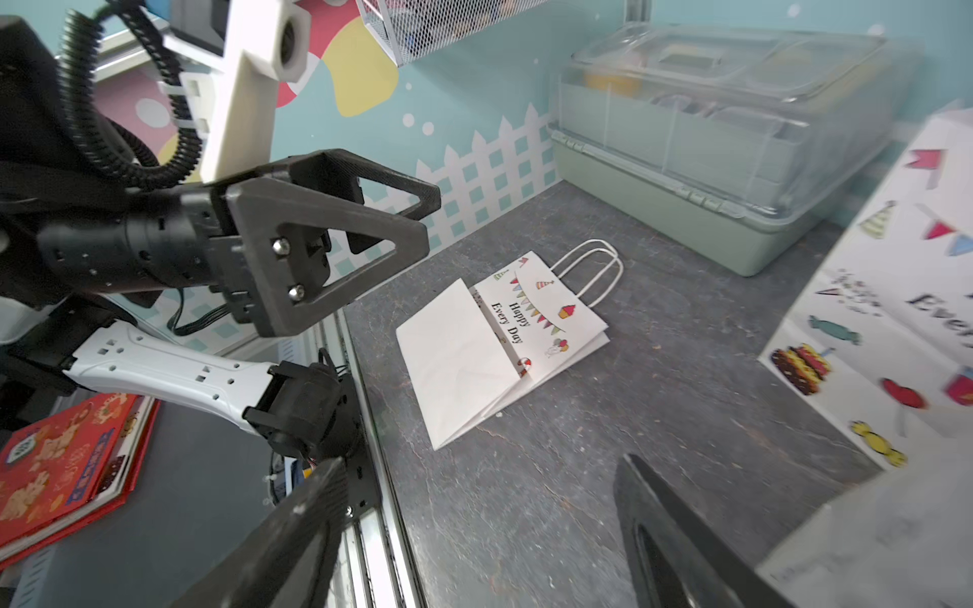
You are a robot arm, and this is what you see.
Q1. The bag @ (494, 336) is how far from the camera?
A1. 47.8 centimeters from the camera.

